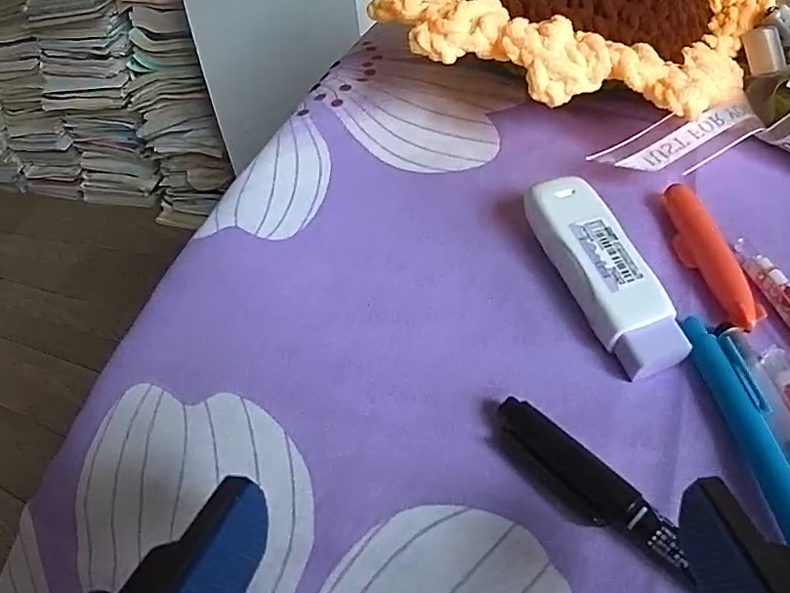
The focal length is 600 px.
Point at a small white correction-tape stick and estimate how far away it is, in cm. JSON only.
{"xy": [627, 306], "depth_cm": 17.2}
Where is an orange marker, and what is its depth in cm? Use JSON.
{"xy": [698, 239], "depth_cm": 19.7}
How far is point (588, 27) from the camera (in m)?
0.22
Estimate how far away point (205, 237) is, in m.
0.21
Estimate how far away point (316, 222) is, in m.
0.22
